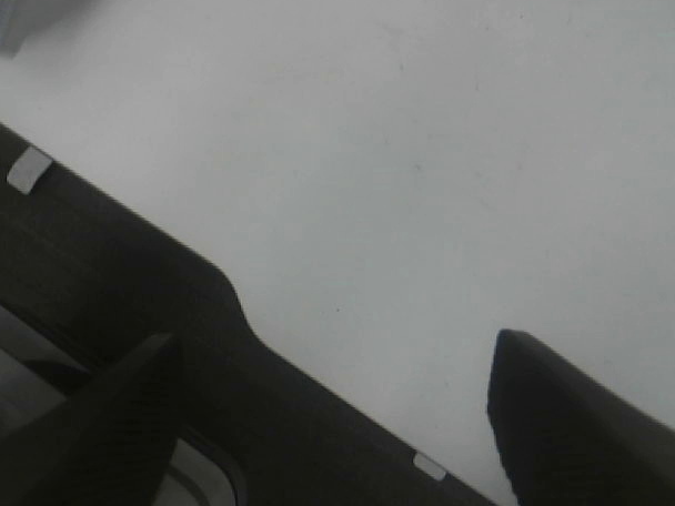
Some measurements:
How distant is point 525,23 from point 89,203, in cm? 35.7 cm
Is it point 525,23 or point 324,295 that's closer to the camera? point 324,295
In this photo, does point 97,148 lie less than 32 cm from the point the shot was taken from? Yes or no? no
